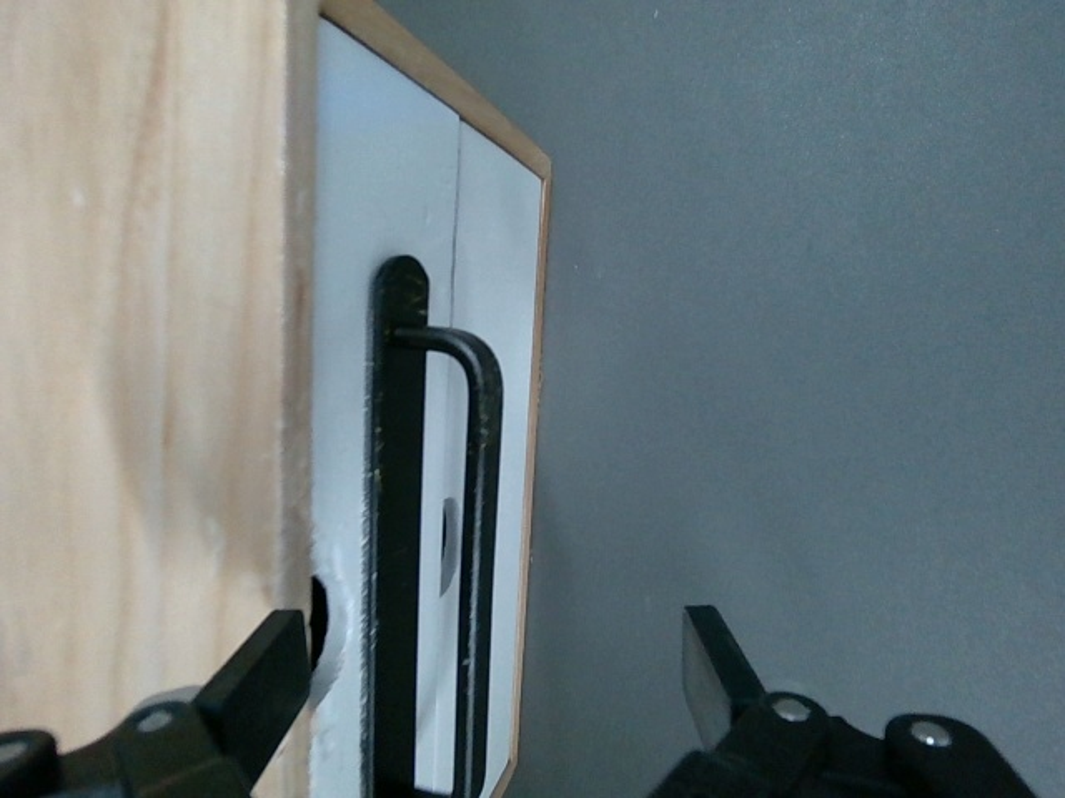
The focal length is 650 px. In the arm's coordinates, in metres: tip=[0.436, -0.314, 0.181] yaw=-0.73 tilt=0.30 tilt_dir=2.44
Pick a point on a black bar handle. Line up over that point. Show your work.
Black bar handle: pixel (400, 549)
Where the gripper would land: (624, 486)
Error right in the image: about -0.045 m
Error up in the image: about 0.012 m (measured in the arm's xy plane; from this camera angle, the point appears below the landing spot)
Image right, in the arm's axes = (cos(yaw), sin(yaw)) = (cos(-0.73), sin(-0.73)) = (0.745, -0.667)
Image up, in the arm's axes = (-sin(yaw), cos(yaw)) = (0.667, 0.745)
Move = error right * image right + error up * image up = -0.045 * (0.745, -0.667) + 0.012 * (0.667, 0.745) = (-0.026, 0.039) m
Goal = tip + move = (0.436, -0.314) + (-0.026, 0.039) = (0.410, -0.275) m
Distance to move = sqrt((-0.026)^2 + 0.039^2) = 0.047 m
Lined up to begin with (within 0.02 m)? 0.047 >= 0.02, so no
